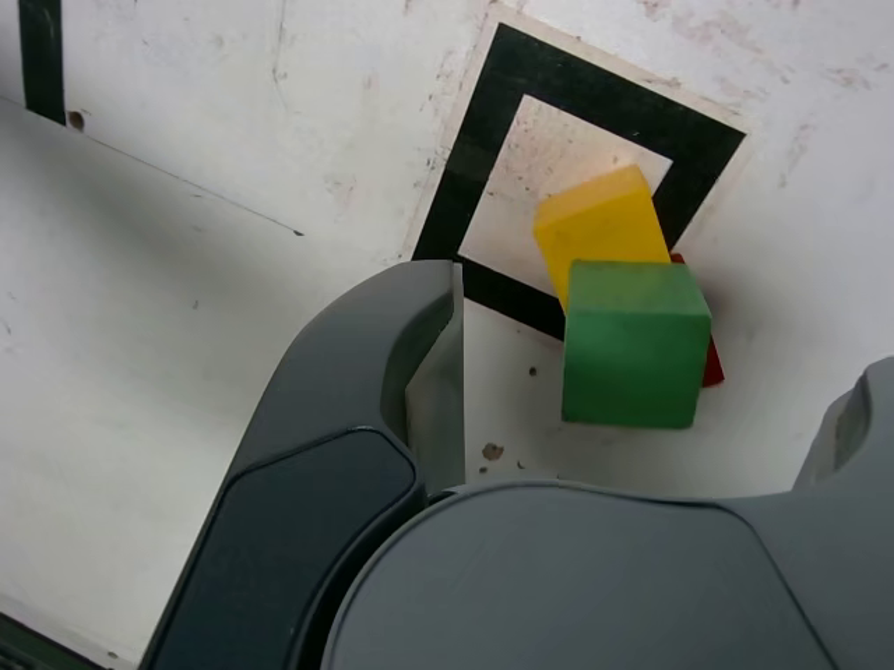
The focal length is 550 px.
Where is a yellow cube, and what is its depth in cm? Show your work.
Pixel: (604, 219)
Opposite edges: (545, 257), (655, 213)
Span in pixels = √((655 − 545)² + (257 − 213)²) = 118 px
True span ≈ 3.8 cm
Distance from the camera = focal length × true span / span in pixels = 550 × 3.8 / 118 = 17.7 cm
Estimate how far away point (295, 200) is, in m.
0.244
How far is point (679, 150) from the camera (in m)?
0.201
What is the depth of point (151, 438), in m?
0.342
